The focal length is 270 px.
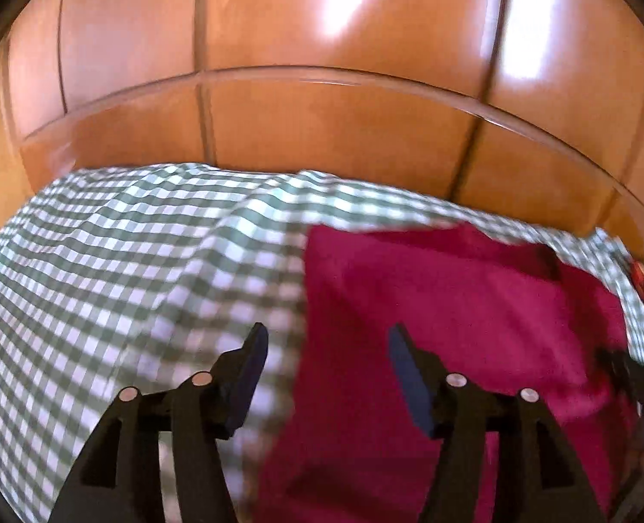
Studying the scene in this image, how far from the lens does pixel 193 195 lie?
28.7 cm

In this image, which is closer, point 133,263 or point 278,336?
point 278,336

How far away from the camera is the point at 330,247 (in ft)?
0.610

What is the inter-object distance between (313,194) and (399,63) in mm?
209

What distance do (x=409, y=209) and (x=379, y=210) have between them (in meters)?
0.038

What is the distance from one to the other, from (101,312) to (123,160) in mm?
361

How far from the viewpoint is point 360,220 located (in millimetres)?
264

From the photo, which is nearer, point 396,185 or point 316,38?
point 316,38

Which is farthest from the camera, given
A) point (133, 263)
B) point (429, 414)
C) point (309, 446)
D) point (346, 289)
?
point (133, 263)

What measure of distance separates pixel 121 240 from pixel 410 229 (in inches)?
12.45

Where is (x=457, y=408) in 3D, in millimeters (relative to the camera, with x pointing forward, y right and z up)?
(56, 37, -40)

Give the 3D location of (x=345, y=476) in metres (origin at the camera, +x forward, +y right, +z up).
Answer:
(0.105, 0.012, -0.114)

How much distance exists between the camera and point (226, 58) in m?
0.263

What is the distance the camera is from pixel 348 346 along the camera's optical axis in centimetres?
14.9

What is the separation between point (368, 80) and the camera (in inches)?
10.94

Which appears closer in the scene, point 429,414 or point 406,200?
point 429,414

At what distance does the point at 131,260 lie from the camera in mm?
218

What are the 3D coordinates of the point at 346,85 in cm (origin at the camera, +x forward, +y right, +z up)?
(28.7, 3.1, 22.8)

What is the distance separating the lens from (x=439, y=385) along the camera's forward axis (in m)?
0.069

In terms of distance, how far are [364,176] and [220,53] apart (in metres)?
0.284

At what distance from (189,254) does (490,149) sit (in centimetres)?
41.4

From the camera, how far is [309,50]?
10.05 inches

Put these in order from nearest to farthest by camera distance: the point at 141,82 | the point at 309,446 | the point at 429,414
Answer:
the point at 429,414, the point at 309,446, the point at 141,82
